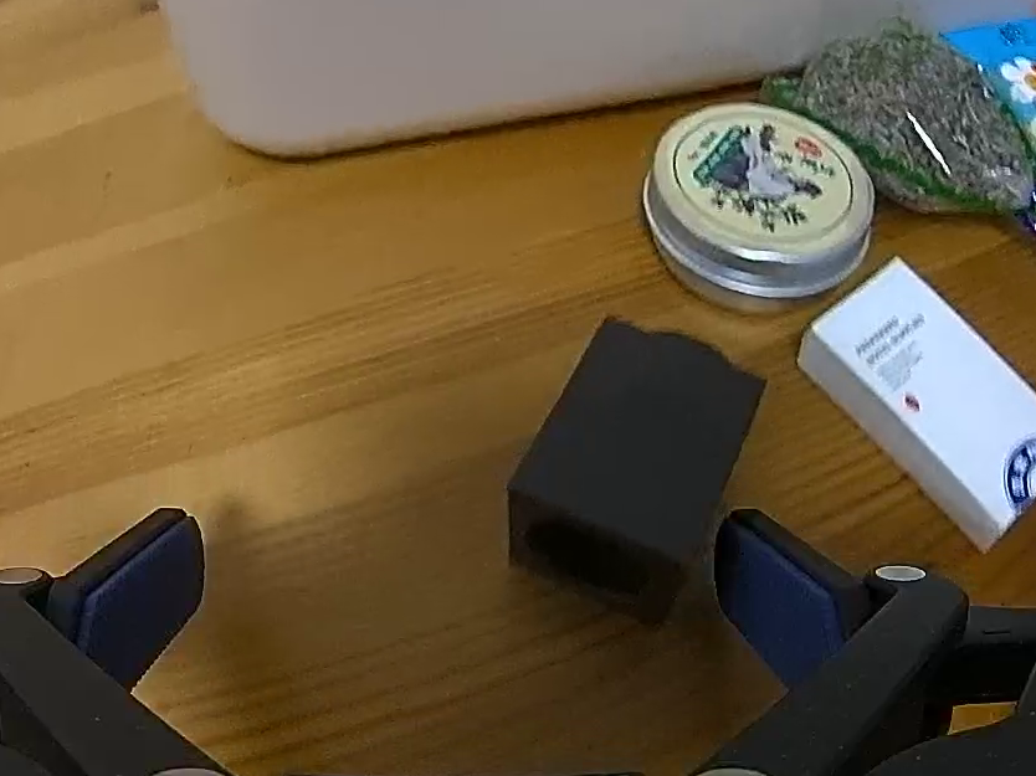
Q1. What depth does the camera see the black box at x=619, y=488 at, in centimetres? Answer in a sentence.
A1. The depth is 14.3 centimetres.

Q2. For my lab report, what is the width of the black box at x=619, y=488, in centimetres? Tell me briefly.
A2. Somewhere near 3.2 centimetres.

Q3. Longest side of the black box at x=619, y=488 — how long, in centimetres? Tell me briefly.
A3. Approximately 4.9 centimetres.

